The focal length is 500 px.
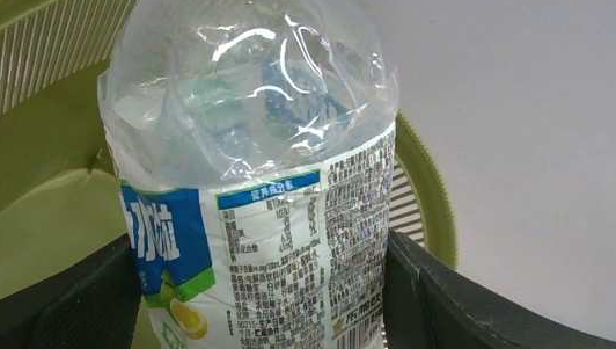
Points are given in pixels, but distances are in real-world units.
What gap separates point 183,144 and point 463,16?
29.8 centimetres

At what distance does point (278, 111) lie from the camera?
0.321 feet

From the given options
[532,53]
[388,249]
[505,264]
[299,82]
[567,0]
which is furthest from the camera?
[505,264]

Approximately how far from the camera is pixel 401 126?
1.005ft

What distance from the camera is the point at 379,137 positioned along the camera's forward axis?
0.111m

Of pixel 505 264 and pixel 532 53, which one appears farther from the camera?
pixel 505 264

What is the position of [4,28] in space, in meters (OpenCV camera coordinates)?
(-0.122, -0.059, 0.196)

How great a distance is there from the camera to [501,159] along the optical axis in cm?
47.1

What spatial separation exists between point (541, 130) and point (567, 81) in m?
0.060

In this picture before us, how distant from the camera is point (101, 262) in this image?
11.4 centimetres

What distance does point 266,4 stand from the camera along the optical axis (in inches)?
3.94

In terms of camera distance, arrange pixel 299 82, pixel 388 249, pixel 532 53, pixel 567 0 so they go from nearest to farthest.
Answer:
pixel 299 82, pixel 388 249, pixel 567 0, pixel 532 53

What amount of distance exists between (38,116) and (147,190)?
255mm

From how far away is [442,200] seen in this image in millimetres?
304

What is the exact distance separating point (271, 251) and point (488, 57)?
317mm

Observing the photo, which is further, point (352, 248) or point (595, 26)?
point (595, 26)

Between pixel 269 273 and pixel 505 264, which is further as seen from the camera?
pixel 505 264

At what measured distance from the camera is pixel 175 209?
9.8 centimetres

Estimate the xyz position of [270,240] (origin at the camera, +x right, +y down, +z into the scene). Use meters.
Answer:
(-0.008, 0.014, 0.102)

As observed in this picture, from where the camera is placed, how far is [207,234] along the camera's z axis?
9.9cm

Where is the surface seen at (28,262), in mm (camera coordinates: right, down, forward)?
(-244, 77, 423)

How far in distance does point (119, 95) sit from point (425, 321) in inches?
2.98

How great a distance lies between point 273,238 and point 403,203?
22.7cm
